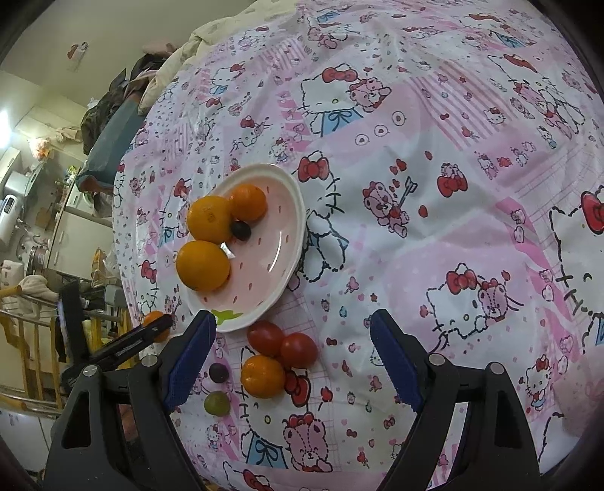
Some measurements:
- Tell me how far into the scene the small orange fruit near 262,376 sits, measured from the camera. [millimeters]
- about 183mm
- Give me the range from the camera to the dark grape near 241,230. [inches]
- about 10.4in
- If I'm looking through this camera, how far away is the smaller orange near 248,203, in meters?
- about 0.249m
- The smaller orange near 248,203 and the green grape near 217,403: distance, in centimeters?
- about 23.0cm
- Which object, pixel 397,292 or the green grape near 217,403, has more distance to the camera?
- the green grape near 217,403
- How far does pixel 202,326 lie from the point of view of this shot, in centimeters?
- about 10.0cm
